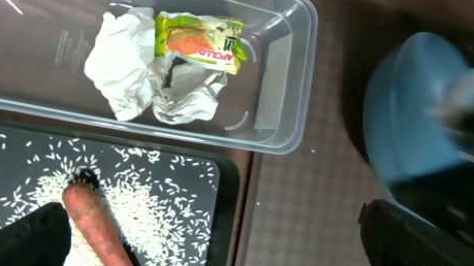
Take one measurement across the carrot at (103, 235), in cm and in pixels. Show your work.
Physical span: about 2.2 cm
Edge pixels: (90, 243), (113, 230)
Span in the image = sqrt((113 - 90)^2 + (243 - 230)^2) = 26 px
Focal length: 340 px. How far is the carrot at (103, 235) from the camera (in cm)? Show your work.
Depth = focal length * physical span / span in the image = 340 * 2.2 / 26 = 28.8 cm
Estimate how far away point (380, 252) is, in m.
0.09
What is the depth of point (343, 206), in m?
0.37
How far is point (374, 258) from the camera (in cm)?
9.1
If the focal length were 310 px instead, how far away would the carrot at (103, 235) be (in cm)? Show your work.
Depth = focal length * physical span / span in the image = 310 * 2.2 / 26 = 26.2 cm
